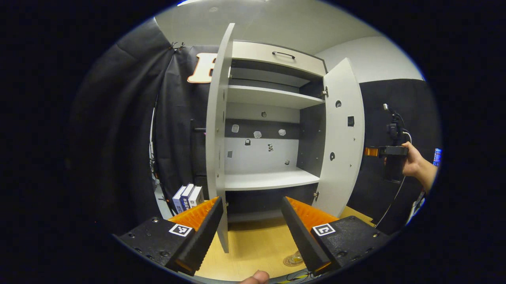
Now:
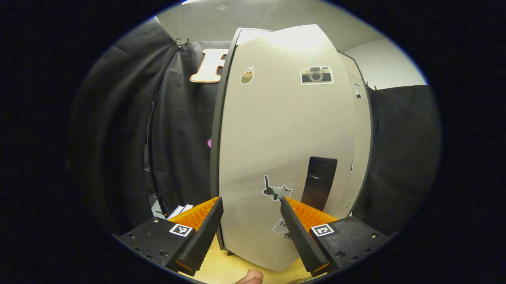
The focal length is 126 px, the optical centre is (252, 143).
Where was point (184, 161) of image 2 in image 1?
[184, 148]
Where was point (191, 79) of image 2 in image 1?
[188, 80]
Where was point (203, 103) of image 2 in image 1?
[199, 100]
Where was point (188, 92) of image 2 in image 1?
[185, 91]
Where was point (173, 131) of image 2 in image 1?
[174, 124]
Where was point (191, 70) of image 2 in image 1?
[187, 72]
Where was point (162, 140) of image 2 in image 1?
[165, 132]
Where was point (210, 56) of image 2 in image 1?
[204, 60]
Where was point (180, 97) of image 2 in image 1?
[178, 95]
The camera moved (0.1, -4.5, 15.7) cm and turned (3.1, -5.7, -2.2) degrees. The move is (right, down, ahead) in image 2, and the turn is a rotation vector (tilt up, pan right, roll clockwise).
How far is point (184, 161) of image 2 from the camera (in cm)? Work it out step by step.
Match in image 1: (184, 148)
Lens distortion: too large to triangulate
Depth ≈ 59.3 cm
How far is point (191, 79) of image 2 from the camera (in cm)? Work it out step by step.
Match in image 1: (188, 80)
Lens distortion: too large to triangulate
Depth ≈ 52.7 cm
